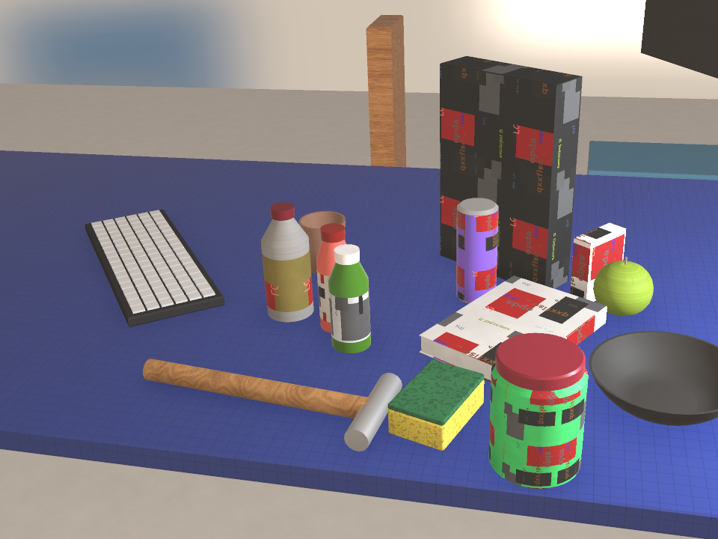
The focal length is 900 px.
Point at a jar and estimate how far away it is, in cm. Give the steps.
Position in the image: (538, 410)
Edges: (533, 488), (542, 333)
Span in pixels = √((542 − 533)² + (488 − 333)²) = 155 px
Physical span ≈ 14.6 cm
Depth = focal length × physical span ÷ span in pixels = 900 × 14.6 ÷ 155 = 84.8 cm
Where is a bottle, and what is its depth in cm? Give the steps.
Position in the image: (286, 266)
Edges: (281, 202), (291, 321)
Span in pixels = √((291 − 281)² + (321 − 202)²) = 119 px
Physical span ≈ 15.6 cm
Depth = focal length × physical span ÷ span in pixels = 900 × 15.6 ÷ 119 = 118.0 cm
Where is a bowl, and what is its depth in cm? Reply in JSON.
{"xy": [659, 376], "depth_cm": 100.7}
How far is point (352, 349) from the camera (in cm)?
108.6
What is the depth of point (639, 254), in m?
1.30
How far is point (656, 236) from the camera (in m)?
1.36
